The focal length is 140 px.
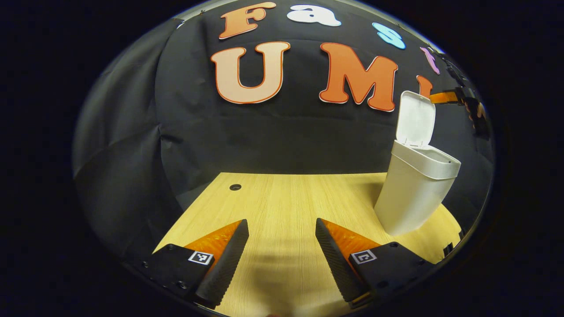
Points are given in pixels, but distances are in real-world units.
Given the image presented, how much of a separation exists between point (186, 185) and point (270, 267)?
0.53 meters

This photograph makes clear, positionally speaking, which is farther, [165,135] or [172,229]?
[165,135]

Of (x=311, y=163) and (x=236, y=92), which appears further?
(x=311, y=163)

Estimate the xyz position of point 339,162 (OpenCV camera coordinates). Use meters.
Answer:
(0.268, 0.007, 0.612)

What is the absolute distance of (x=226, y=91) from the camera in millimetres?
435

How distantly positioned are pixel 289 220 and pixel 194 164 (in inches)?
19.31

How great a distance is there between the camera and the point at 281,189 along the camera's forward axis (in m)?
0.55

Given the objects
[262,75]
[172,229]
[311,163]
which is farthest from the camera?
[311,163]

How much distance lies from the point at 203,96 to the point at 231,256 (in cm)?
57.6

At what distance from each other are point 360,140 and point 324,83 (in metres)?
0.32

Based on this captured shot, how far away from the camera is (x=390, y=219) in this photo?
0.29 metres

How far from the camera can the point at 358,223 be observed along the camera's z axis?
0.35 meters

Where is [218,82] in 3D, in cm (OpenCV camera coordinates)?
(-23.1, -33.1, 40.8)

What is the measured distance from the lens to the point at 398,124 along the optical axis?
30.5cm

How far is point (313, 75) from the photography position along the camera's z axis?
40.9cm

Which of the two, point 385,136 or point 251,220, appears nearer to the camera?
point 251,220

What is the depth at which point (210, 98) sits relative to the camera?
0.45m

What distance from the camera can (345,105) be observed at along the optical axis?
471 mm

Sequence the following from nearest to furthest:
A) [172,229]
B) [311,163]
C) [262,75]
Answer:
[172,229], [262,75], [311,163]

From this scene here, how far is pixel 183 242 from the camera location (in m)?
0.27

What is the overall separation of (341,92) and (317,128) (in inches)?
7.53

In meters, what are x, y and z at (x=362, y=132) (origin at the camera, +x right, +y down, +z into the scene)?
(0.357, -0.139, 0.531)

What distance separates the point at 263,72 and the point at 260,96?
105mm
